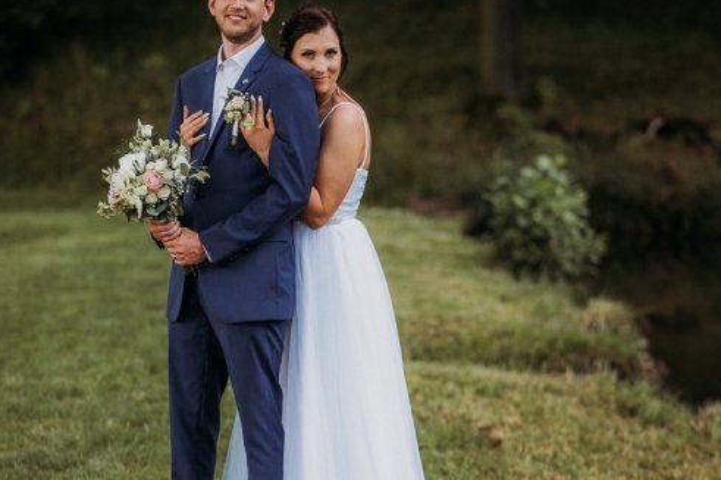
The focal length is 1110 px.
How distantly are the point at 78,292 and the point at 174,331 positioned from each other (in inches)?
282

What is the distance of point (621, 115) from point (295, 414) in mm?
18198

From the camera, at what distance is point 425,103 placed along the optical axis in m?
23.2

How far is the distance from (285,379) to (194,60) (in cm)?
2215

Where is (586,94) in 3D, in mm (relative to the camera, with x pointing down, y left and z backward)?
(-2974, -4620, -23156)

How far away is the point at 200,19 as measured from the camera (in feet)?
92.8

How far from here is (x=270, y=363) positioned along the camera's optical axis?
4570 millimetres

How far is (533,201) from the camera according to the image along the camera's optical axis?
14574mm

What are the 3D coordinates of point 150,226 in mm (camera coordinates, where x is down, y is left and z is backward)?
(-55, 861, -4517)

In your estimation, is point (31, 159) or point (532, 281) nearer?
point (532, 281)

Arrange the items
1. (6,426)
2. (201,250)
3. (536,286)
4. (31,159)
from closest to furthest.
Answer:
(201,250) < (6,426) < (536,286) < (31,159)

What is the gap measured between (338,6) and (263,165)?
24679 mm

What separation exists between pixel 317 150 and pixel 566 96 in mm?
19071

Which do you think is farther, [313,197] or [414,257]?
[414,257]

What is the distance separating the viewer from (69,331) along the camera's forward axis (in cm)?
975

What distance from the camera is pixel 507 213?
15.1 metres

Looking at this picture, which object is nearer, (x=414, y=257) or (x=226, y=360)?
(x=226, y=360)

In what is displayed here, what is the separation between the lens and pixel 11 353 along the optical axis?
8820 millimetres

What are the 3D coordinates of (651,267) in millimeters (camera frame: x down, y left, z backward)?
(403, -4153, -16181)

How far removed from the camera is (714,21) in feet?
90.1

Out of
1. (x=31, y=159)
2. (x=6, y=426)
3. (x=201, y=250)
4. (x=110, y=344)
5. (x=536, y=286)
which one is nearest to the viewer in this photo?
(x=201, y=250)

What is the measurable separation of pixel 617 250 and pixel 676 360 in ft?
21.2

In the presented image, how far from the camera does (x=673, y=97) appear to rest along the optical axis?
22.8 meters
